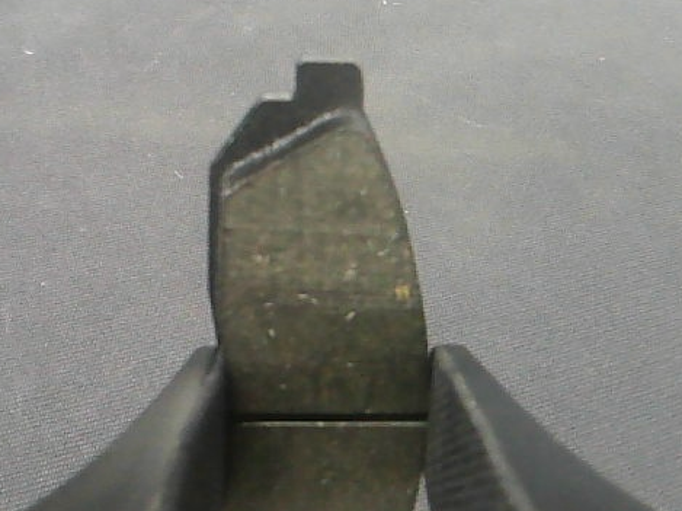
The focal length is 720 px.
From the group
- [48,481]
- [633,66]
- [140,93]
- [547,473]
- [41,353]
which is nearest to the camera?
[547,473]

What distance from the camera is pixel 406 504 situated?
0.13 m

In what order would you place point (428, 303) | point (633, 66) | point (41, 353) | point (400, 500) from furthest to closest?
point (633, 66) → point (428, 303) → point (41, 353) → point (400, 500)

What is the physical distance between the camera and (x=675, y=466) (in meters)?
0.37

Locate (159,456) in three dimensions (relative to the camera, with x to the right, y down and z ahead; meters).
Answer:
(-0.021, 0.023, 0.084)

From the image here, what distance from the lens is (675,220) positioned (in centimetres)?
47.2

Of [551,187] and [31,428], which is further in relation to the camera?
[551,187]

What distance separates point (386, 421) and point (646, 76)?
0.53 metres

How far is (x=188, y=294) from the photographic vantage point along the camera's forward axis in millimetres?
400

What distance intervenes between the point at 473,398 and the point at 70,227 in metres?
0.37

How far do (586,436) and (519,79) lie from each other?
0.28 m

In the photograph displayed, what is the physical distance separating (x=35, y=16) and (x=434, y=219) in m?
0.34

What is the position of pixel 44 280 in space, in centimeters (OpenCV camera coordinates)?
(-16.3, 1.3, 39.6)

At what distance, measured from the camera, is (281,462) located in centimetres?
12.2

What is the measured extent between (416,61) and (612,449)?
1.012 feet

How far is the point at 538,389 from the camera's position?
15.35 inches

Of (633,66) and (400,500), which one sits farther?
(633,66)

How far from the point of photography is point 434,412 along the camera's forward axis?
114 millimetres

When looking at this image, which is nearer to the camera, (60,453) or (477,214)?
(60,453)

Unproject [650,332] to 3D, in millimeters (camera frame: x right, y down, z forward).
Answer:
(177, 44, 419)

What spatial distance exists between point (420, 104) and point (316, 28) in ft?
0.37

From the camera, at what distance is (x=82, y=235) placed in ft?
1.36

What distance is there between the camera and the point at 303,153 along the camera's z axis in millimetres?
119
